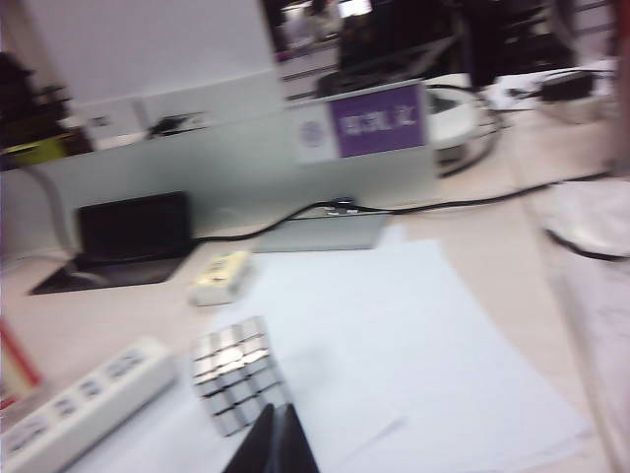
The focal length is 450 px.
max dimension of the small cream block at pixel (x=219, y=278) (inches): 3.4
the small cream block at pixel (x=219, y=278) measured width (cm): 5.2
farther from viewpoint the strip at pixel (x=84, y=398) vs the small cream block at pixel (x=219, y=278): small cream block
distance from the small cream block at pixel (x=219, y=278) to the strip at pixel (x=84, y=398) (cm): 19.0
